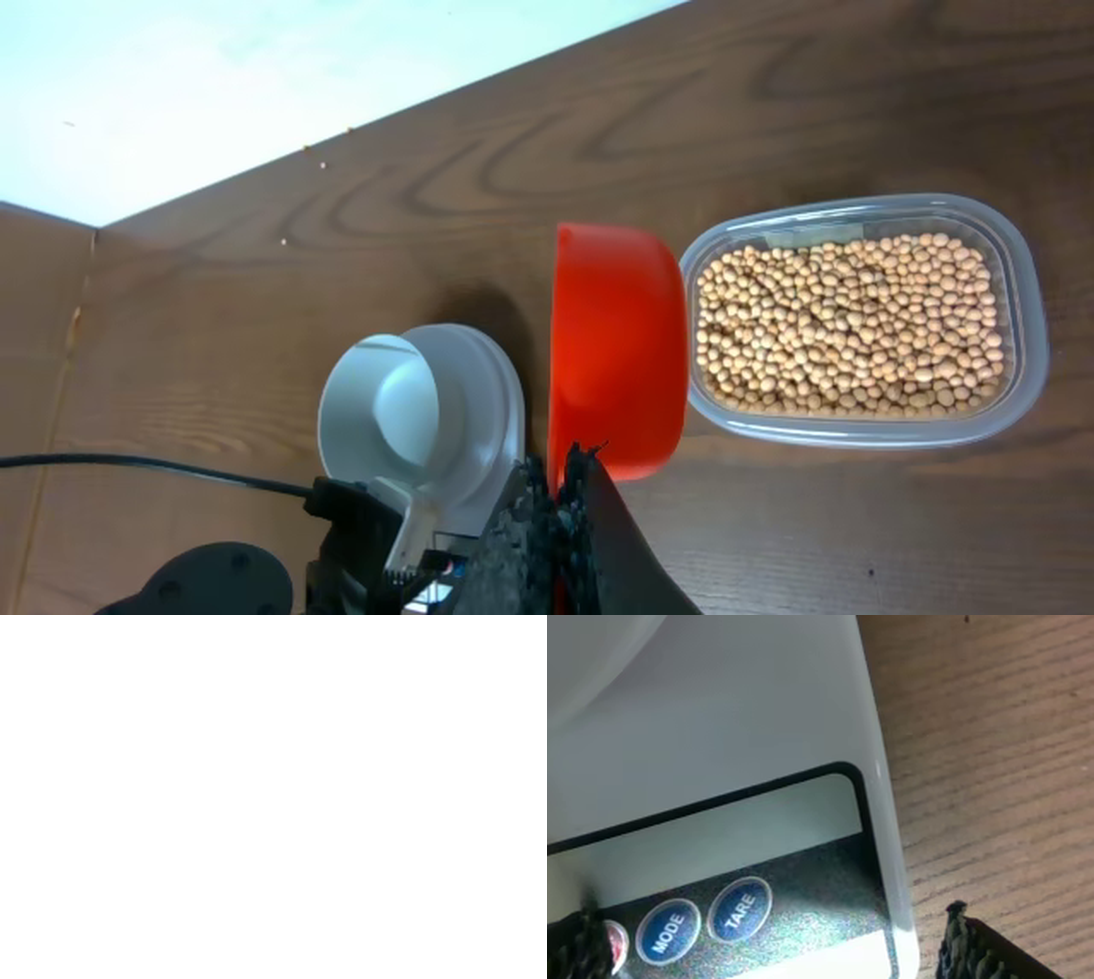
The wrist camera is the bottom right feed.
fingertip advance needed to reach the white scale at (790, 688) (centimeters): 1.5
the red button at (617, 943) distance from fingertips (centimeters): 2.9
